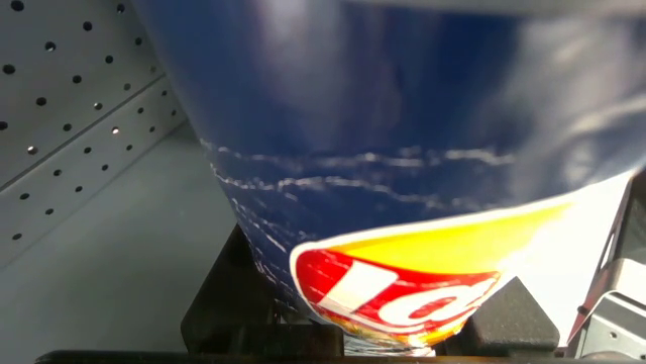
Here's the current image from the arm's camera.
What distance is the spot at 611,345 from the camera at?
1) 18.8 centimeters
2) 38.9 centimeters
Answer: 2
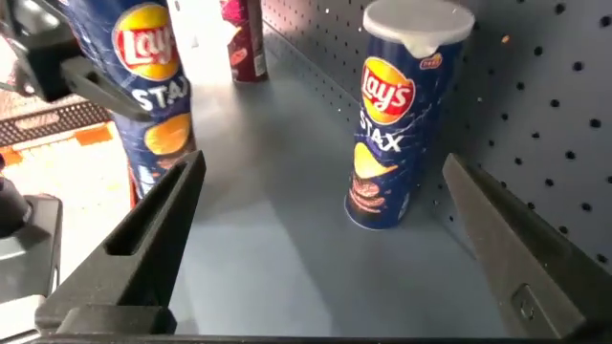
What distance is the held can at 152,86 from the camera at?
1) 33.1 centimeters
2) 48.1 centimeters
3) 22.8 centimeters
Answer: 3
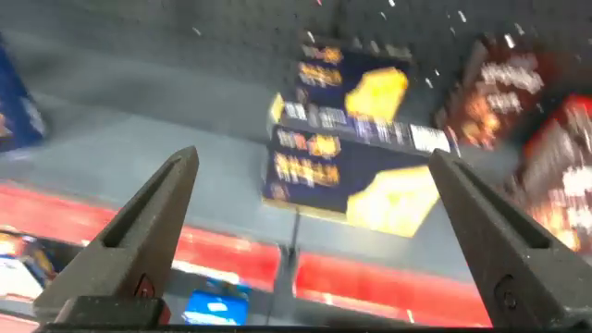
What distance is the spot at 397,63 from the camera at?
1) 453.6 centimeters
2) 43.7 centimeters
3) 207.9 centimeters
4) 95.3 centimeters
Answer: 2
